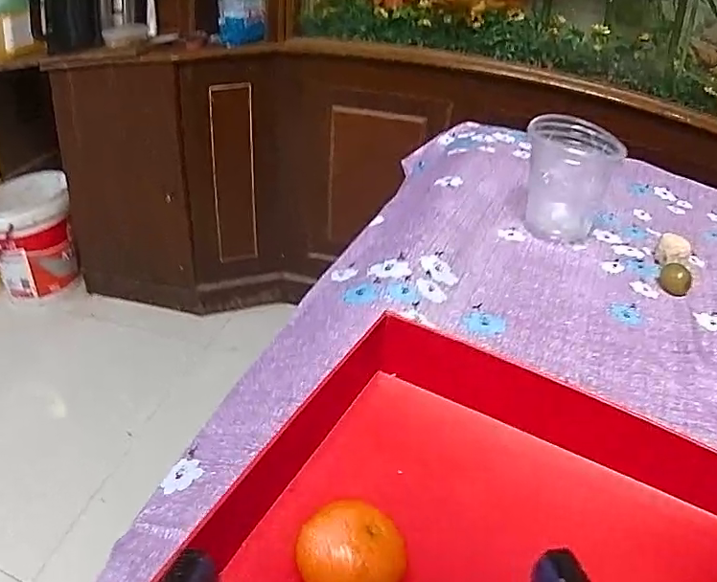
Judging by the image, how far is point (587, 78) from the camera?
118.5 centimetres

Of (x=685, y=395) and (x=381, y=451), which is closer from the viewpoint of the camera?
(x=381, y=451)

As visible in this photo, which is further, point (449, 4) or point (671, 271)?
point (449, 4)

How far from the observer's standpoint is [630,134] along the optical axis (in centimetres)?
116.6

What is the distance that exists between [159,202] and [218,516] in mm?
1392

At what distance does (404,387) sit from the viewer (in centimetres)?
27.0

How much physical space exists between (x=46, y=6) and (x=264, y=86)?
2.018 feet

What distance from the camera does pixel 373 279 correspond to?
35.9 centimetres

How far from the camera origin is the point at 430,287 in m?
0.356

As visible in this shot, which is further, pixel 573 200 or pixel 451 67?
pixel 451 67

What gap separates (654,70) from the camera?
1.145 metres

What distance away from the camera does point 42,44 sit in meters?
1.345

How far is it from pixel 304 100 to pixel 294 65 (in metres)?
0.092

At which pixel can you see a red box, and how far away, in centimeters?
(567, 398), 23.6 centimeters

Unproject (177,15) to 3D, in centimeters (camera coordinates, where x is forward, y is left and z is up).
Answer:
(137.4, 46.4, 73.7)

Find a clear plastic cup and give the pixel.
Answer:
(571,175)

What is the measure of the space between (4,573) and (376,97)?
50.73 inches

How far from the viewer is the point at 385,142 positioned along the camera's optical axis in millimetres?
1369

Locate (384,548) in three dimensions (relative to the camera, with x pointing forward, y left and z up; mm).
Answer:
(169, -8, -79)
